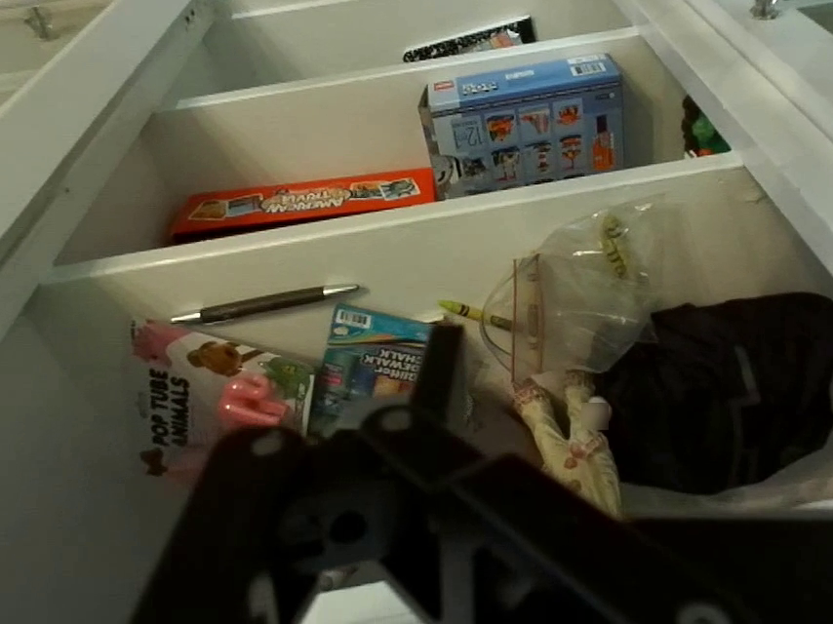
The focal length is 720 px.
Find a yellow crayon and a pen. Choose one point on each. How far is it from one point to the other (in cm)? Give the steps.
Yellow crayon: at (465, 311), depth ≈ 55.3 cm
Pen: at (267, 303), depth ≈ 52.1 cm
Gap in the image plane ≈ 14.2 cm
Depth gap = 55.3 − 52.1 = 3.2 cm
Total distance = √(gap in the image plane² + depth gap²) = √(14.2² + 3.2²) = 14.6 cm
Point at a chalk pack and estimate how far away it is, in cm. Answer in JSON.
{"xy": [368, 360], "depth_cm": 53.7}
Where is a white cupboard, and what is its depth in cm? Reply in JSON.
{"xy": [399, 226], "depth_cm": 50.6}
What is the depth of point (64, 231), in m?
0.528
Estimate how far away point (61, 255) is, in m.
0.539
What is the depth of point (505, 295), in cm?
55.4
